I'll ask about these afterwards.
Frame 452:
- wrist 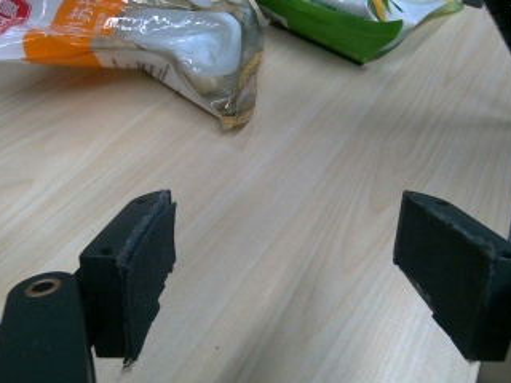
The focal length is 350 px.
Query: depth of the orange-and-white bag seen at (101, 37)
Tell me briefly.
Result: 20.8 cm.
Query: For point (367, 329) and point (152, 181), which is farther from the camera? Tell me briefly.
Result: That would be point (152, 181).
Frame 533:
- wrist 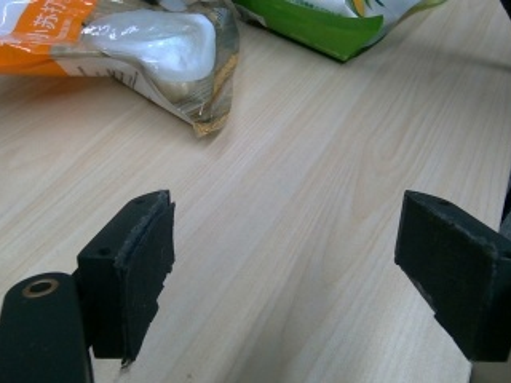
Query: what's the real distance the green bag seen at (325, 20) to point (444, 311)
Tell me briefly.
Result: About 22.1 cm apart.
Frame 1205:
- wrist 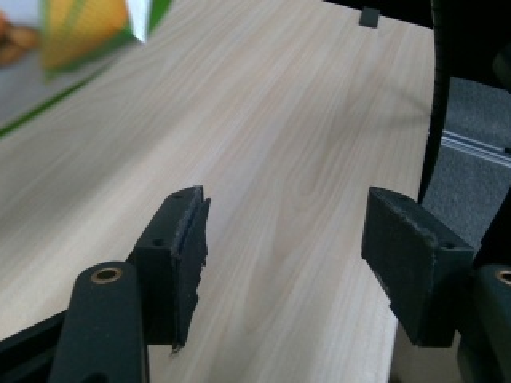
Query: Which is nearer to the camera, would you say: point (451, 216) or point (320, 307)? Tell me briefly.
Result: Point (320, 307), by the look of it.
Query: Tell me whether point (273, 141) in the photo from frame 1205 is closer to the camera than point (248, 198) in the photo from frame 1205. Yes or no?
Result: no
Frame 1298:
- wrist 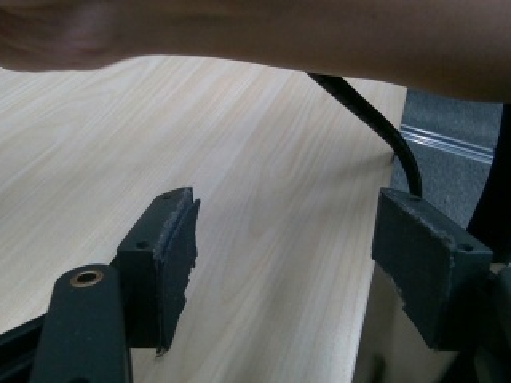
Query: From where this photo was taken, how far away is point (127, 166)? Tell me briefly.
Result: Estimated at 23.5 cm.
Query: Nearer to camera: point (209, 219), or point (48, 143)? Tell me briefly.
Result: Point (209, 219), by the look of it.
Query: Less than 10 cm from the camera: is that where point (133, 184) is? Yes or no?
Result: no
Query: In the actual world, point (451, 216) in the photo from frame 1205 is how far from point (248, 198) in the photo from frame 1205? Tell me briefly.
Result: 100.1 cm or so.
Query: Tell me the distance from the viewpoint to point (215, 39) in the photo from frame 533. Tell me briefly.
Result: Maybe 23.7 cm.
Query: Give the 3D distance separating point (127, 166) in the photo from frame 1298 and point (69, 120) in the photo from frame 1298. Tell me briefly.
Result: It's about 7.3 cm.
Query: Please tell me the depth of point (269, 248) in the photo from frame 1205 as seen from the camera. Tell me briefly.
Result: The camera is 20.0 cm from point (269, 248) in the photo from frame 1205.
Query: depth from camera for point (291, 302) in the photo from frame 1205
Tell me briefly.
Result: Somewhere near 18.0 cm.
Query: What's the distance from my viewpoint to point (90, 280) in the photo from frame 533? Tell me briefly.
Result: Maybe 6.7 cm.
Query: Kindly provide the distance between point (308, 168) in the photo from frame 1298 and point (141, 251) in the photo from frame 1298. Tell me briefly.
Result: I get 18.7 cm.
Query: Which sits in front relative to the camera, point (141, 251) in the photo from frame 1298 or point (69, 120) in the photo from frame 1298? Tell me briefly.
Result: Point (141, 251) in the photo from frame 1298, by the look of it.
